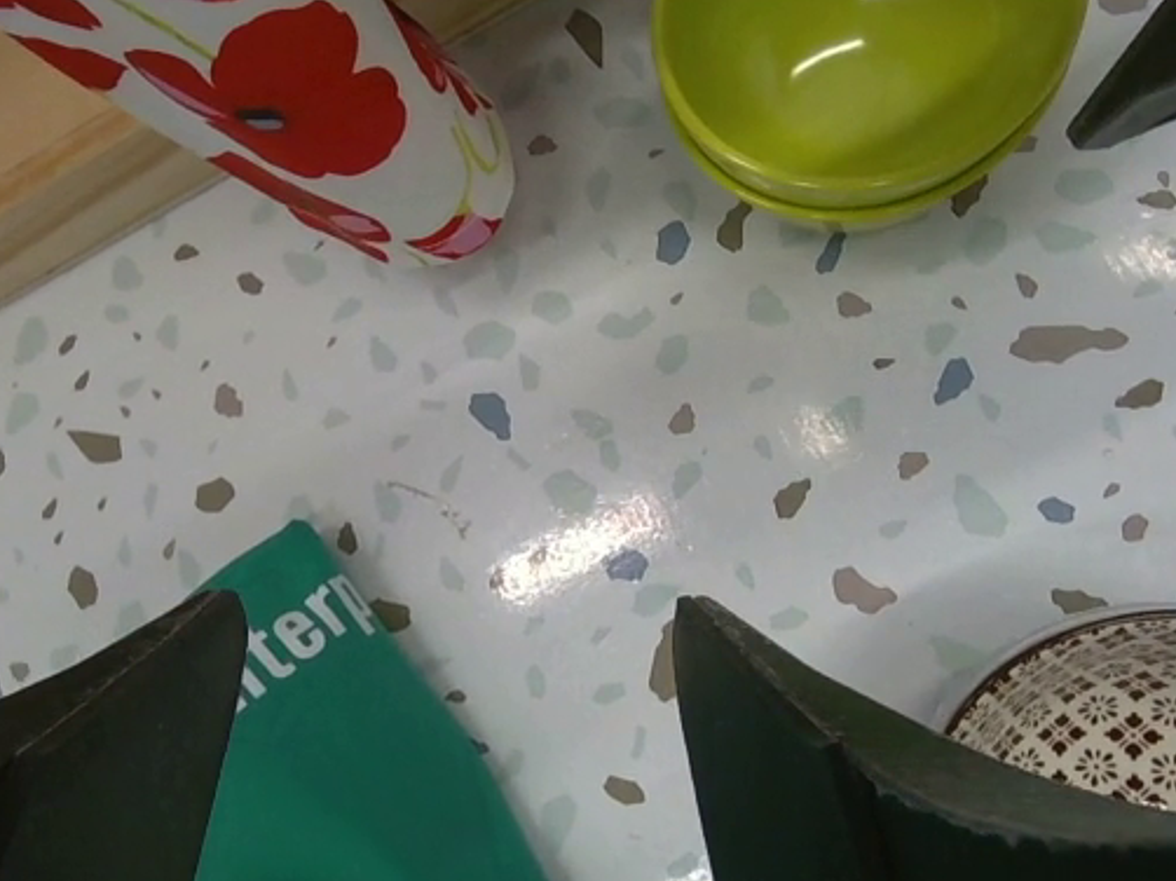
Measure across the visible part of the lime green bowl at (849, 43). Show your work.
Physical span ≈ 10.6 cm
Opposite edges: (654, 49), (1071, 49)
Span in the image = 1071 − 654 = 417 px
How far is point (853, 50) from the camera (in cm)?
29.3
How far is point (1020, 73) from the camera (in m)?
0.25
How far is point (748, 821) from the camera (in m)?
0.11
